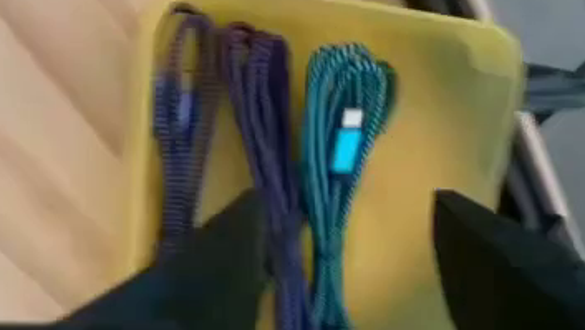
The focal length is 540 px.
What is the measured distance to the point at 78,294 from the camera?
0.718ft

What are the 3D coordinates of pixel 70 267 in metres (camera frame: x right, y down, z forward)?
(-0.086, 0.039, 0.214)

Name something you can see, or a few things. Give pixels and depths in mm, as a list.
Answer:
- tray (443, 100): 211 mm

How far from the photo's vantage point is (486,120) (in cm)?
19.9

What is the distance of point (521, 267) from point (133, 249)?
176mm

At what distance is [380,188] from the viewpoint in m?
0.254

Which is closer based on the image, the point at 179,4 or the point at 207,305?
the point at 207,305

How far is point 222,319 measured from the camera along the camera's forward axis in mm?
72

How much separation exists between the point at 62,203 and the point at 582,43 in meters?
1.691

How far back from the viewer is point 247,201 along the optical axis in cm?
9.9

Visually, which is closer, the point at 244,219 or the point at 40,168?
the point at 244,219

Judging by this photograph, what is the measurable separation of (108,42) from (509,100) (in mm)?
149

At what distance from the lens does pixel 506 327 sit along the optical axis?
0.259 feet

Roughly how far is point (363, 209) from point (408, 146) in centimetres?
4.2

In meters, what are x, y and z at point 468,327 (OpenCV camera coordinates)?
(0.029, 0.027, 0.092)

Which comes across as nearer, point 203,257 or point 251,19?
point 203,257

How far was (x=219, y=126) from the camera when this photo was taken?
22.1cm

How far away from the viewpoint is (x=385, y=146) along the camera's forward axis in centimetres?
24.7
